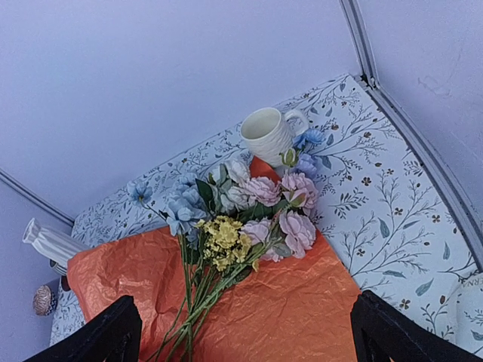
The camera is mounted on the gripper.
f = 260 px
Which word, right or left, makes 'the cream mug is not to the ___ of the gripper' false from the camera's view?
=> right
With a gradient filter shading the upper part of the frame, which of the cream mug or the bouquet receives heavier shading?
=> the cream mug
Which direction, left or right, in the camera's frame, would you tell someone to slide the gripper so it sits level with the cream mug side to side?
=> right
